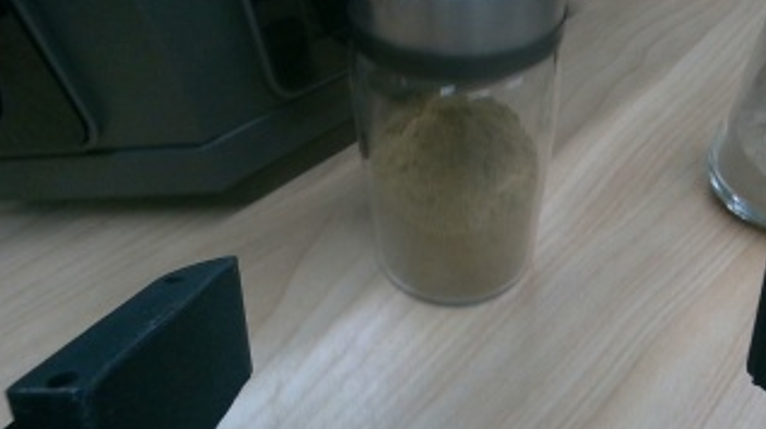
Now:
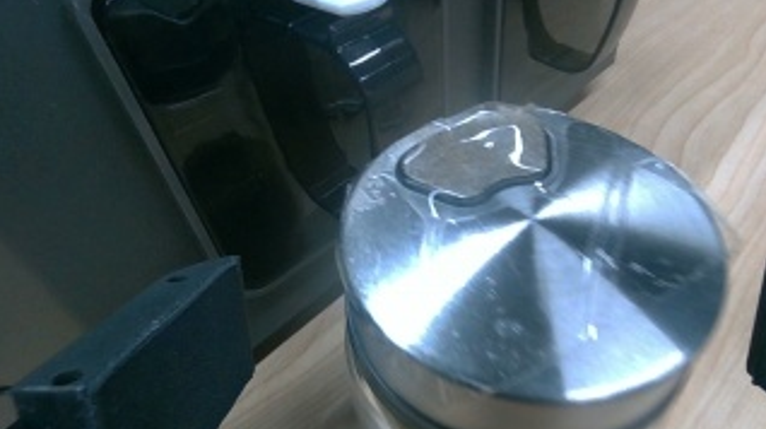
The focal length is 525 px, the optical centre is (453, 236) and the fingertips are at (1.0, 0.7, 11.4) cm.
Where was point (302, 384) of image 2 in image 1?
[320, 194]
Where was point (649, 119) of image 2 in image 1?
[619, 34]
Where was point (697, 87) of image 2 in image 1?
[666, 12]
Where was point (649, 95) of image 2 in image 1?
[622, 17]
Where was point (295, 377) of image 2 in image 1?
[315, 190]
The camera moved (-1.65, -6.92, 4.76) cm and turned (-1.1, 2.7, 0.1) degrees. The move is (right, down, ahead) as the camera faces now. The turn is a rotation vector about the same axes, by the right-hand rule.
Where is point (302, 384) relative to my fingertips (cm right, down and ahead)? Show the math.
In image 1: (320, 194)
Lens distortion: small
With the camera's turn undone = (320, 194) rotated by (1.1, -2.7, -0.1) degrees = (293, 183)
Parallax in y = 183 - 384 = -201 px
Pixels from centre = 183 - 236 = -53 px
Depth = (focal length * move down - pixels from centre * move ahead) / parallax = (525 * (-6.92) - (-53) * 4.76) / (-201) = (-3633 - (-252.28)) / (-201) = -3380.72 / (-201) = 16.8 cm
Right of the camera = (x - centre x) * depth / focal length = (302 - 453) * 16.8 / 525 = -4.8 cm
Down from the camera = (y - centre y) * depth / focal length = (384 - 236) * 16.8 / 525 = 4.7 cm
From the fingertips = (right, down, depth) - fingertips = (-4.8, 4.7, 16.8) - (1.0, 0.7, 11.4) = (-5.8, 4.0, 5.4) cm
Between the fingers? no
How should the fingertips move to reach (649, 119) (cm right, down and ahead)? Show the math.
In image 1: (619, 34)
Lens distortion: small
With the camera's turn undone = (619, 34) rotated by (1.1, -2.7, -0.1) degrees = (593, 25)
Parallax in y = 25 - 119 = -94 px
Pixels from centre = 25 - 236 = -211 px
Depth = (focal length * move down - pixels from centre * move ahead) / parallax = (525 * (-6.92) - (-211) * 4.76) / (-94) = (-3633 - (-1004.36)) / (-94) = -2628.64 / (-94) = 28.0 cm
Right of the camera = (x - centre x) * depth / focal length = (649 - 453) * 28.0 / 525 = 10.5 cm
Down from the camera = (y - centre y) * depth / focal length = (119 - 236) * 28.0 / 525 = -6.2 cm
From the fingertips = (right, down, depth) - fingertips = (10.5, -6.2, 28.0) - (1.0, 0.7, 11.4) = (9.5, -6.9, 16.6) cm
Between the fingers? no
